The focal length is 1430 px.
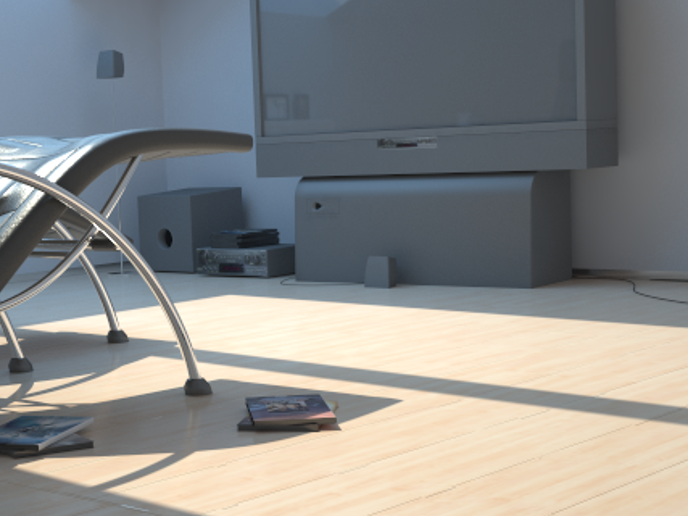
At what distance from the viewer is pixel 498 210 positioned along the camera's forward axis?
6.22 metres

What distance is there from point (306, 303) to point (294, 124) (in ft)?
4.14

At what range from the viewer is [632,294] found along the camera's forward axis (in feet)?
19.1

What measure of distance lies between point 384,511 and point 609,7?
4.04m

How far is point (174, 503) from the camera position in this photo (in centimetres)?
265

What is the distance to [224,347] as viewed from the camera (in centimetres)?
468

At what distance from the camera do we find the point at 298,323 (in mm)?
5250

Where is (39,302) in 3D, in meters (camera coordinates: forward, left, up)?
(6.27, 1.35, -0.20)

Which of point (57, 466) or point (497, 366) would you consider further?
point (497, 366)

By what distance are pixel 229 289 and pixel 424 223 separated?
93 centimetres

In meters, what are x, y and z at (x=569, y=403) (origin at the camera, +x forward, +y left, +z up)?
(3.55, -0.54, -0.35)

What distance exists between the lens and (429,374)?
4027mm

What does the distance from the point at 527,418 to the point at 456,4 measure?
10.7 ft

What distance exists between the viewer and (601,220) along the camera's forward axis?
6.46m

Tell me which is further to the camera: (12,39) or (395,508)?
(12,39)

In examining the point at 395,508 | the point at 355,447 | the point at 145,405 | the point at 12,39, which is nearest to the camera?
the point at 395,508

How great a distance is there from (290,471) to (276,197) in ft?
15.7

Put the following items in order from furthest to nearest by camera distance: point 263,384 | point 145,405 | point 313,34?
point 313,34 > point 263,384 > point 145,405

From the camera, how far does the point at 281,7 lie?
6797mm

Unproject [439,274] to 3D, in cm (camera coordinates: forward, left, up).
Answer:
(639, -41, -8)

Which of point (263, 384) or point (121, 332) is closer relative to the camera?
point (263, 384)

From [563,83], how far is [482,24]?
45cm

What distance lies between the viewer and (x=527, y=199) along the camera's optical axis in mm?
6139
